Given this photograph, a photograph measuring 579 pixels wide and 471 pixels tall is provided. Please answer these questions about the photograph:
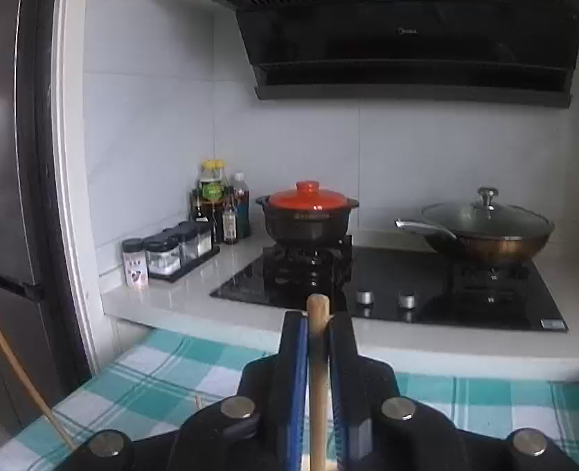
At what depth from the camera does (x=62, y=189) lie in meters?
0.805

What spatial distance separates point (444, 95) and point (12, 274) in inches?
49.52

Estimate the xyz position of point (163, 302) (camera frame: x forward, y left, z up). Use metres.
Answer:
(0.893, 0.275, -0.147)

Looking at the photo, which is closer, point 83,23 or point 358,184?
point 83,23

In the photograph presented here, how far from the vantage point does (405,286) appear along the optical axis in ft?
3.103

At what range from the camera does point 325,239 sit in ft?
3.288

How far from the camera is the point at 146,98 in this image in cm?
101.9

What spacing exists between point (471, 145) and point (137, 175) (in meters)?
0.905

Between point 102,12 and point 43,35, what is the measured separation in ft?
0.494

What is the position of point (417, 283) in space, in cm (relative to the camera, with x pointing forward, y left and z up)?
(96.2, -29.9, -11.4)

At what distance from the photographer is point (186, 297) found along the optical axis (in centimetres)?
92.1

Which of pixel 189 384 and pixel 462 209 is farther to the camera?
pixel 462 209

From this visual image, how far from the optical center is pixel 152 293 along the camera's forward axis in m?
0.936

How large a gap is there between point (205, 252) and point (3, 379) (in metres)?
0.909

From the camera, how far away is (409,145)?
1.166 meters

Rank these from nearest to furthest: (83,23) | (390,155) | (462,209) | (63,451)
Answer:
(63,451) → (83,23) → (462,209) → (390,155)

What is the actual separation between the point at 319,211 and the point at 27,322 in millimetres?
854

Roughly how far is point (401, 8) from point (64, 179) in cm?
85.9

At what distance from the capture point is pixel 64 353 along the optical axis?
0.957 meters

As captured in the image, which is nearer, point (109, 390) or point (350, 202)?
point (109, 390)

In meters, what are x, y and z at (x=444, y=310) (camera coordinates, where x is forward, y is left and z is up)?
(0.816, -0.312, -0.155)

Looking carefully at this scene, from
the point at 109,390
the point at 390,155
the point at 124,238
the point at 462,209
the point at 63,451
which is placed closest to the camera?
the point at 63,451

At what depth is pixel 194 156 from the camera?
1268 millimetres
